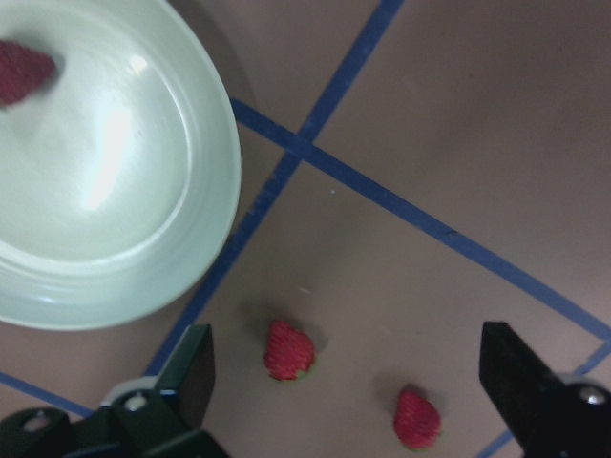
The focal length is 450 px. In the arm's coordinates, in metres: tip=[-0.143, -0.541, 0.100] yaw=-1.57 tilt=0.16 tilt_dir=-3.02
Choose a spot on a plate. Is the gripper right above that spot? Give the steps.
Plate: at (119, 155)
Where the gripper would land: (333, 232)
Gap right in the picture ≈ -0.111 m
Gap up in the picture ≈ 0.048 m
Picture right, in the arm's axes = (cos(yaw), sin(yaw)) = (cos(-1.57), sin(-1.57)) = (0.001, -1.000)
Picture up, in the arm's axes = (-sin(yaw), cos(yaw)) = (1.000, 0.001)
Move = gap right × picture right + gap up × picture up = -0.111 × (0.001, -1.000) + 0.048 × (1.000, 0.001) = (0.048, 0.111) m
New position = tip + move = (-0.143, -0.541) + (0.048, 0.111) = (-0.095, -0.430) m
Distance to move = √(0.048² + 0.111²) = 0.121 m
Lined up (within 0.02 m)? 0.121 ≥ 0.02, so no
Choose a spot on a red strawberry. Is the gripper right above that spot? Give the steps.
Red strawberry: at (291, 352)
Where the gripper would land: (333, 232)
Gap right in the picture ≈ -0.027 m
Gap up in the picture ≈ -0.078 m
Picture right, in the arm's axes = (cos(yaw), sin(yaw)) = (cos(-1.57), sin(-1.57)) = (0.001, -1.000)
Picture up, in the arm's axes = (-sin(yaw), cos(yaw)) = (1.000, 0.001)
Move = gap right × picture right + gap up × picture up = -0.027 × (0.001, -1.000) + (-0.078) × (1.000, 0.001) = (-0.078, 0.027) m
New position = tip + move = (-0.143, -0.541) + (-0.078, 0.027) = (-0.221, -0.514) m
Distance to move = √((-0.078)² + 0.027²) = 0.083 m
Lined up (within 0.02 m)? 0.083 ≥ 0.02, so no
